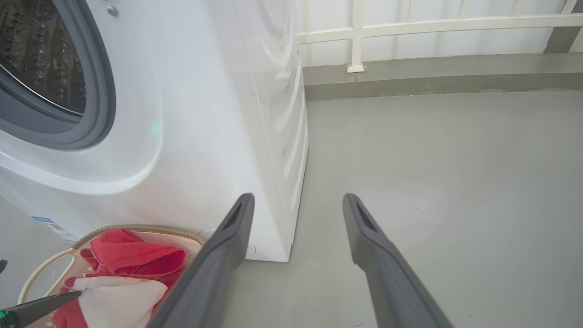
Q1. I'd like to know how much farther point [98, 286] is than point [255, 120] from where the camera is. Answer in mm. Answer in a sentence.
A1. Along the optical axis, point [98, 286] is offset behind point [255, 120] by 62mm.

Q2. I'd like to know how much farther point [324, 78] is than the washing machine near [205, 114] from where the camera is. Answer in mm. Answer in a sentence.
A2. Along the optical axis, point [324, 78] is offset behind the washing machine near [205, 114] by 786mm.

Q3. I'd like to know how much farther point [283, 233] is than point [124, 102] from where the camera is. Answer in mm. Answer in a sentence.
A3. Along the optical axis, point [283, 233] is offset behind point [124, 102] by 149mm.

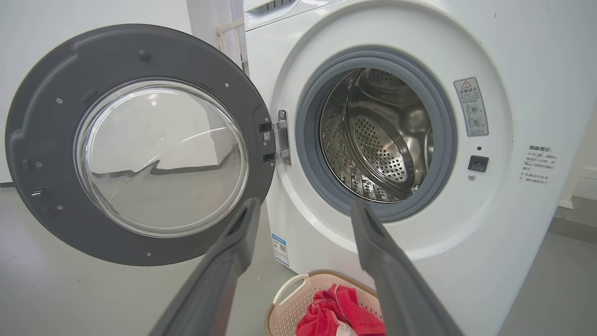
Q4. I'd like to know how much farther point [119, 290] is than the clothes near [336, 312] from where the camera is. Answer in mm. Answer in a sentence.
A4. Along the optical axis, point [119, 290] is offset behind the clothes near [336, 312] by 271mm.

Q5. I'd like to know how much farther point [336, 181] is than point [170, 64] from where the camera is. Answer in mm. Answer in a sentence.
A5. Along the optical axis, point [336, 181] is offset behind point [170, 64] by 219mm.

Q6. I'd like to know how much farther point [261, 274] is than point [509, 227] from where the camera is. Answer in mm. Answer in a sentence.
A6. Along the optical axis, point [261, 274] is offset behind point [509, 227] by 491mm.

